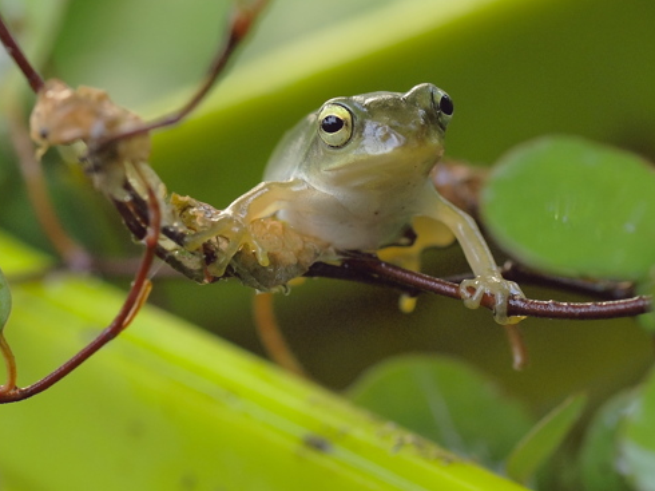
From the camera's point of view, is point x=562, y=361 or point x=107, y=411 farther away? point x=562, y=361
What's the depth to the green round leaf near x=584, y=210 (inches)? 6.1
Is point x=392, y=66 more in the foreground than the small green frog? No
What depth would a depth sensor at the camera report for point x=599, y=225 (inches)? 6.1
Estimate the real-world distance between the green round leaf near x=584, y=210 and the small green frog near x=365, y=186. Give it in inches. 1.8
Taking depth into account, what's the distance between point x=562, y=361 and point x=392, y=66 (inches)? 2.0
